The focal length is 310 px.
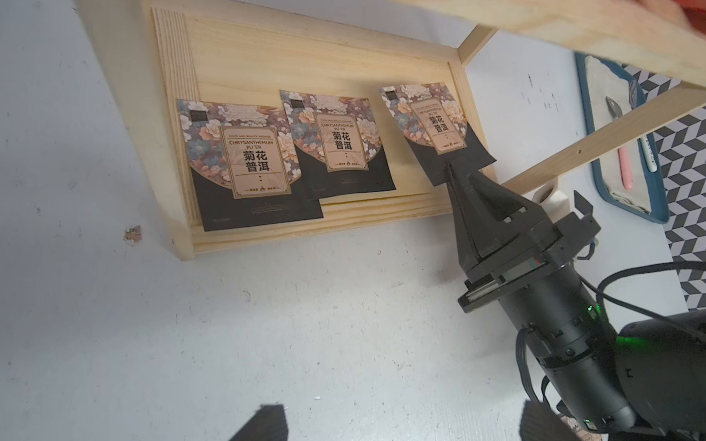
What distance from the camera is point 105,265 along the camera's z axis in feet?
0.70

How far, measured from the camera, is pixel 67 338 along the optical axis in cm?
19.6

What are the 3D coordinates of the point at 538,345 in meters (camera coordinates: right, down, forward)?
(0.130, 0.082, 0.203)

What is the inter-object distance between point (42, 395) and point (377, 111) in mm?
297

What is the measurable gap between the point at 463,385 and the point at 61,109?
14.30 inches

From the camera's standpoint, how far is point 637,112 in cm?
21.5

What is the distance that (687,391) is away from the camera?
0.458 feet

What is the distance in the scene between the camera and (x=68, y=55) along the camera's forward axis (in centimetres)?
23.7

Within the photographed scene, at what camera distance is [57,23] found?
240mm

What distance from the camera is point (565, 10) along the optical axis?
86 millimetres

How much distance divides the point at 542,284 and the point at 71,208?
0.981ft

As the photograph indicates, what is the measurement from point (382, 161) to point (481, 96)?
0.693 feet

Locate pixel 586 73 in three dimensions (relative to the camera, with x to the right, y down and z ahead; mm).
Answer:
(417, -246, 524)

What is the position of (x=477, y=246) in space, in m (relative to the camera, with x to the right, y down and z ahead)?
(0.090, 0.018, 0.215)

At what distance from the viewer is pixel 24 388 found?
185 millimetres

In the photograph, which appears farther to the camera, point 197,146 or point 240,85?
point 240,85

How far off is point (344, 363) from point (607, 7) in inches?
9.74

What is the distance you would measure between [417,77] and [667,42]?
0.807ft

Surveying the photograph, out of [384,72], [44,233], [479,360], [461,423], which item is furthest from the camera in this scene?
[384,72]

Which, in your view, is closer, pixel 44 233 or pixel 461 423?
pixel 44 233

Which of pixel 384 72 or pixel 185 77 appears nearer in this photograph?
pixel 185 77

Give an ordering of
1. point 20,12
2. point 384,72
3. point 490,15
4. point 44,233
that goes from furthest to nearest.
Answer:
1. point 384,72
2. point 20,12
3. point 44,233
4. point 490,15

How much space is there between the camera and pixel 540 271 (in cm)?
18.2
